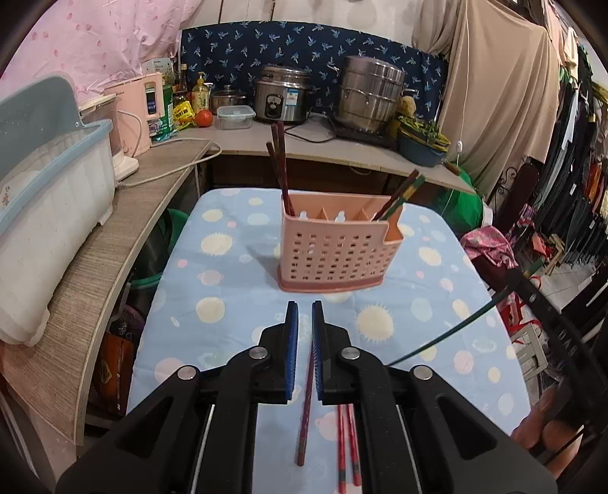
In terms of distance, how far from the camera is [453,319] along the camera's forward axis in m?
0.36

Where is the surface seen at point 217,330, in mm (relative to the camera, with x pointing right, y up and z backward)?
(-126, -122, -305)

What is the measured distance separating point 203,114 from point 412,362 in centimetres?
103.9

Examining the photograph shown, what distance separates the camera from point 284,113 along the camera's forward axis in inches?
33.83

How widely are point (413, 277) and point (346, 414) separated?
289 mm

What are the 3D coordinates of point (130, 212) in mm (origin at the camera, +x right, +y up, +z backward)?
(-338, 66, -359)

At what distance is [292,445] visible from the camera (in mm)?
205

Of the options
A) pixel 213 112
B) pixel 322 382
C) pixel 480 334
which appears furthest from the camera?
pixel 213 112

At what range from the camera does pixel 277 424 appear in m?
0.22

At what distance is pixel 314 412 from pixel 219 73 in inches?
55.46

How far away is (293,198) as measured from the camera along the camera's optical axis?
321mm

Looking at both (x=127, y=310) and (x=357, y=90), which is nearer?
(x=127, y=310)

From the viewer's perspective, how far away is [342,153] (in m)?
0.76

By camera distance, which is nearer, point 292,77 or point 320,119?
point 292,77

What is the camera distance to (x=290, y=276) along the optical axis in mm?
353

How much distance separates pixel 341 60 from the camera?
90.6cm

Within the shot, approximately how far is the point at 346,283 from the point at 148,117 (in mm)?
723

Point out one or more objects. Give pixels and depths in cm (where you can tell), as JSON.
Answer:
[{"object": "rice cooker", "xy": [283, 95], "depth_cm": 80.4}, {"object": "wooden counter", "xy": [125, 228], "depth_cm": 32.9}, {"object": "blue basin", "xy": [422, 148], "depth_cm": 78.4}, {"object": "blue dotted tablecloth", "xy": [228, 289], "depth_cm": 35.9}, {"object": "pink perforated utensil holder", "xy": [336, 247], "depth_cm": 31.4}, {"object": "pink appliance", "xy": [139, 114]}]
